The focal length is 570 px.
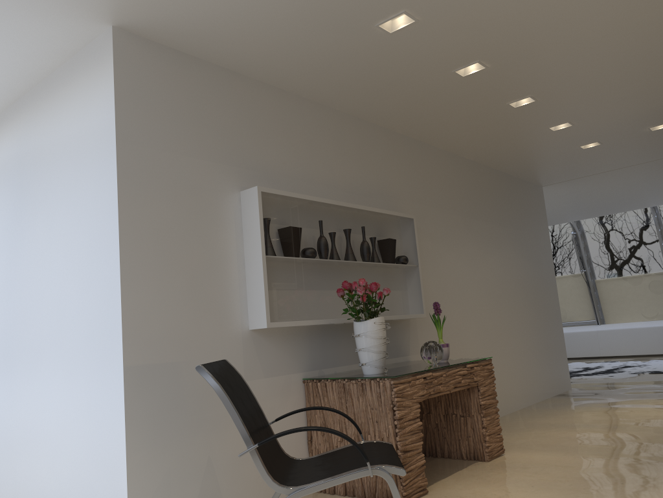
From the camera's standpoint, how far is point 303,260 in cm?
398

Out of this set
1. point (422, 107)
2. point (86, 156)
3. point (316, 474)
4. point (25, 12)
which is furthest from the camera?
point (422, 107)

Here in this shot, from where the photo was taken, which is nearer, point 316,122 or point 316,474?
point 316,474

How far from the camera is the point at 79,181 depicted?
11.4 feet

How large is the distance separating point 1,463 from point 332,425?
2316 mm

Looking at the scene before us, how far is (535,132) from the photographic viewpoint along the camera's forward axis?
19.4ft

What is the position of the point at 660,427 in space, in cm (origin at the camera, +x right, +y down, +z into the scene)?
(285, 154, 497)

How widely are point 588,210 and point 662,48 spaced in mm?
6925

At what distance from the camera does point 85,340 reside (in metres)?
3.30

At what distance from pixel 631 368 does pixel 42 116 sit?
981 cm

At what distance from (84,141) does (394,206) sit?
2.78m

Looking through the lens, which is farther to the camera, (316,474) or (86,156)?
(86,156)

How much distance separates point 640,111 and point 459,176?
1.85 meters

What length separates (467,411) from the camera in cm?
441

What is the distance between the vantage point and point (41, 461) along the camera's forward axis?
3.58 m

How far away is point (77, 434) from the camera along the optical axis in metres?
3.30

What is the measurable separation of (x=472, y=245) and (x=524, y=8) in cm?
321

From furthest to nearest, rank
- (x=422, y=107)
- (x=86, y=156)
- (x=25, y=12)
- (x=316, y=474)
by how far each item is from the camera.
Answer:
(x=422, y=107), (x=86, y=156), (x=25, y=12), (x=316, y=474)

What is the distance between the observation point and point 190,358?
11.0ft

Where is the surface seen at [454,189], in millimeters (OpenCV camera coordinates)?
(1336, -652, 6252)

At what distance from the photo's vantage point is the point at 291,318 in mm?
3795

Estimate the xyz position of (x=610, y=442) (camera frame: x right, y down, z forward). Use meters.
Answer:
(2.22, 1.54, 4.58)
